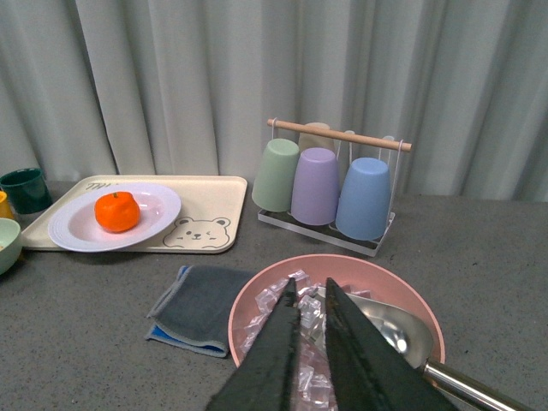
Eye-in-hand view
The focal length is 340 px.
Prompt: Between the spot at pixel (x=445, y=129) and the spot at pixel (x=140, y=344), which is nearer the lens? Answer in a sentence.
Response: The nearer one is the spot at pixel (x=140, y=344).

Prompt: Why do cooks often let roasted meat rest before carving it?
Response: Resting lets the juices settle back into the meat so it stays moist when cut.

Prompt: I'd like the distance from the camera to the spot at pixel (x=513, y=389). Tell me briefly.
Response: Depth: 368 mm.

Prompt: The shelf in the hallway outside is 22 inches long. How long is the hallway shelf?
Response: The hallway shelf is 22 inches long.

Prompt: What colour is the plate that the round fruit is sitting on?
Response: Pale lavender or whitish

Prompt: In this picture, how far from the camera is the spot at pixel (x=478, y=271)? Tell me briefly.
Response: About 533 mm.

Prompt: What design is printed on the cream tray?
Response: It has a cartoon bear face drawn on it.

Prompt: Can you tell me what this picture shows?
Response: A grey surface in front of a pale curtain holds a pink round container with clear plastic and a metal utensil in it, a folded cloth, a rack of pastel cups, and a tray with an orange fruit on a plate.

Prompt: Where along the depth axis is the metal spoon located at (x=411, y=342), counting from the camera? Tell me briefly.
Response: About 306 mm.

